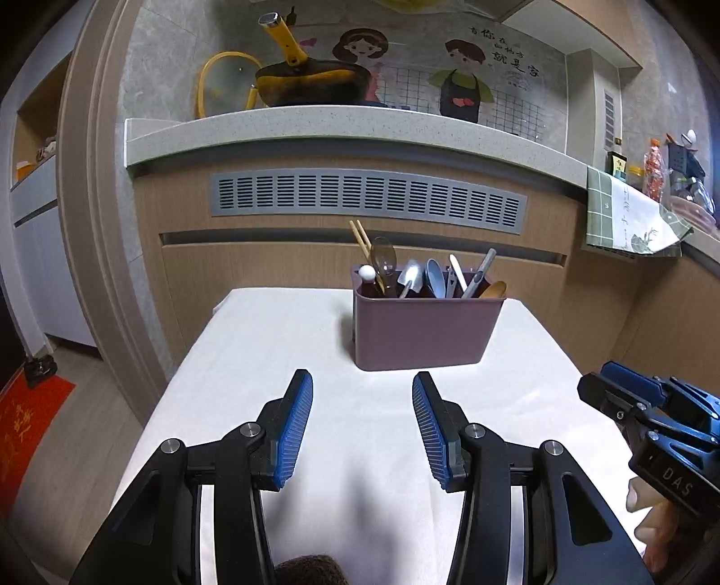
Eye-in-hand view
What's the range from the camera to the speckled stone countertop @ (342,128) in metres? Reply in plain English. The estimated depth of the speckled stone countertop @ (342,128) from the camera is 0.360 meters.
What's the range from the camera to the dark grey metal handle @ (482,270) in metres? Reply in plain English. The estimated depth of the dark grey metal handle @ (482,270) from the camera is 0.347 meters.
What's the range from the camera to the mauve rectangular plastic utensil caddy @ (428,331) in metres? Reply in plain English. The estimated depth of the mauve rectangular plastic utensil caddy @ (428,331) from the camera is 0.311 meters.
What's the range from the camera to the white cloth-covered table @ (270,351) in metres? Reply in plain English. The estimated depth of the white cloth-covered table @ (270,351) from the camera is 0.353 meters.
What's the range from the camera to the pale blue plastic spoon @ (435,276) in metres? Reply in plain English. The estimated depth of the pale blue plastic spoon @ (435,276) from the camera is 0.344 meters.
